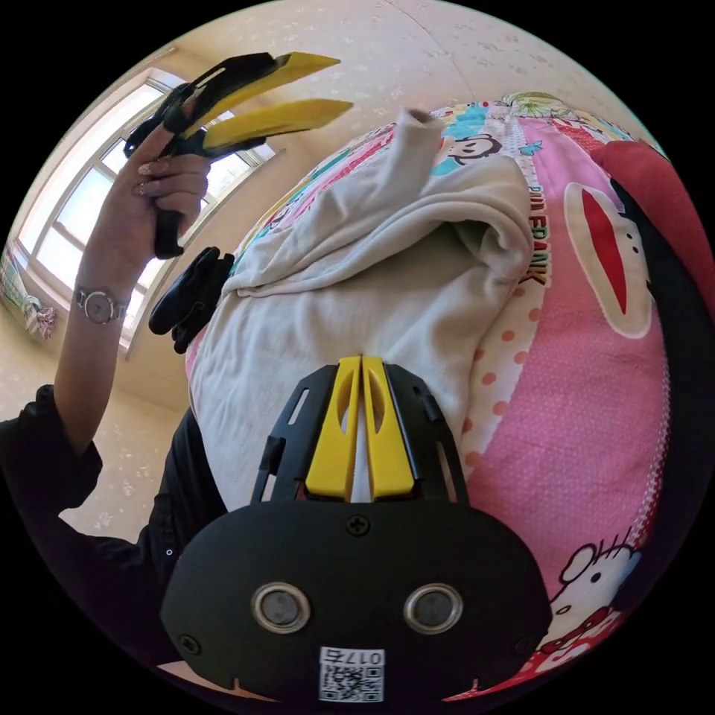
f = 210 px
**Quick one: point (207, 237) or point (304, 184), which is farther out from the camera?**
point (207, 237)

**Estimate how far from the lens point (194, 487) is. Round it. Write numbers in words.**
forty-one centimetres

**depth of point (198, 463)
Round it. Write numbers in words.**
forty-five centimetres

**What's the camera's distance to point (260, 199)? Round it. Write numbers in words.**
one hundred sixty-three centimetres

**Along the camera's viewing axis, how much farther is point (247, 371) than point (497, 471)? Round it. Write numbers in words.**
nineteen centimetres

